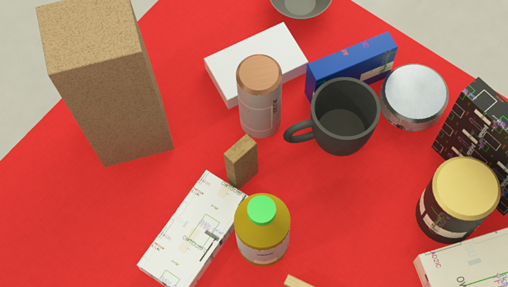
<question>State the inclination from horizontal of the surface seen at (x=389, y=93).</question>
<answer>0 degrees</answer>
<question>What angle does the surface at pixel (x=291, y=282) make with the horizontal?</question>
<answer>1 degree</answer>
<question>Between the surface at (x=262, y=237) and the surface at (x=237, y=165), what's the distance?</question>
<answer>98 millimeters</answer>
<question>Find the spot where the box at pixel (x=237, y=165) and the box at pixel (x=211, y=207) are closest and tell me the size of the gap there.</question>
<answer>5 millimeters</answer>
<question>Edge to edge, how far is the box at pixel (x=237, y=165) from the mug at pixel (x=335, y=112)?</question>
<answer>44 millimeters</answer>
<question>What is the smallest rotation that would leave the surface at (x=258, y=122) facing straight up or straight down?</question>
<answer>90 degrees</answer>
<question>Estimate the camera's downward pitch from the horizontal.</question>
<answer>67 degrees</answer>
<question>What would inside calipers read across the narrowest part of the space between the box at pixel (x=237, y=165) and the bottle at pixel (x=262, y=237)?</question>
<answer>41 millimeters</answer>
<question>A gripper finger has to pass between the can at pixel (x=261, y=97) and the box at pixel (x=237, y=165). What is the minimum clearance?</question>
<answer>34 millimeters</answer>
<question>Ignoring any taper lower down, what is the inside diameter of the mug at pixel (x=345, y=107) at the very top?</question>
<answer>75 millimeters</answer>
